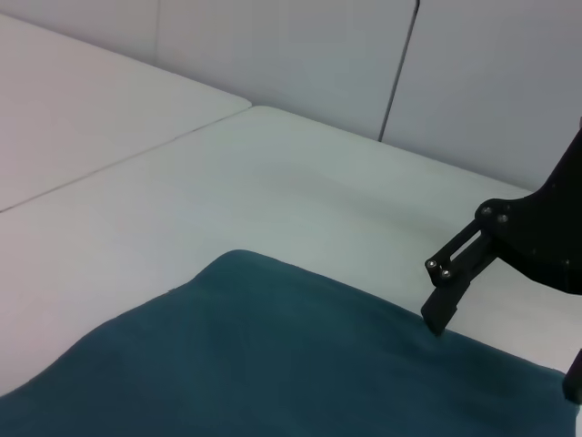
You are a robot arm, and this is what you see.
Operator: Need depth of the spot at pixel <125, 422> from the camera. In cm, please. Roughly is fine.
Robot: Estimated at 28 cm.
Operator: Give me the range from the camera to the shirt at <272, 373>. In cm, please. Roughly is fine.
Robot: 33 cm.
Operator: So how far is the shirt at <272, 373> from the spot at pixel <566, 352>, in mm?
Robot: Around 230 mm.
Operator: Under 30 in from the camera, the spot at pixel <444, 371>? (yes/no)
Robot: yes
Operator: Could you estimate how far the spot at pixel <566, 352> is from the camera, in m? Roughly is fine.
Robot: 0.41 m.
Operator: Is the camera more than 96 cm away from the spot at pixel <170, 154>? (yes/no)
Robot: no
